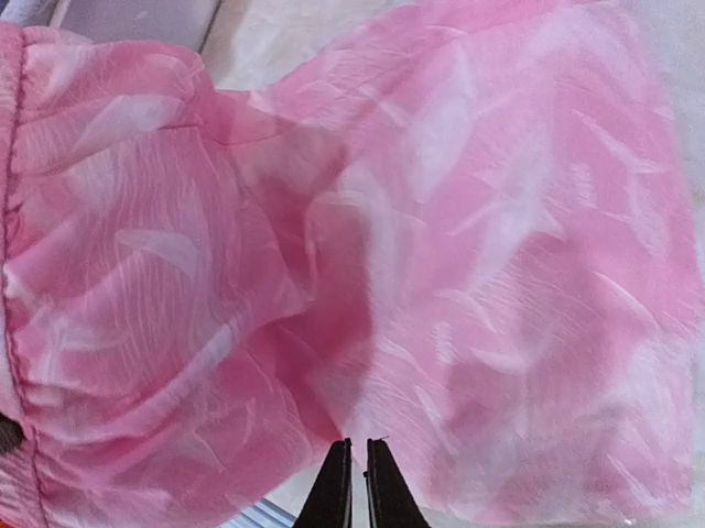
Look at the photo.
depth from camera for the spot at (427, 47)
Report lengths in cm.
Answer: 20 cm.
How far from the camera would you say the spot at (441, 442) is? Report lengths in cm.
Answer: It's roughly 22 cm from the lens.
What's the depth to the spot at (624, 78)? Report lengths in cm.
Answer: Estimated at 15 cm.
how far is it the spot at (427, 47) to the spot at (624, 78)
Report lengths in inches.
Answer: Straight line: 5 in.
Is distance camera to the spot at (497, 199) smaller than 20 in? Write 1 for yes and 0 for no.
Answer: 1
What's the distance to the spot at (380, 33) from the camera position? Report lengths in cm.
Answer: 21 cm or so.
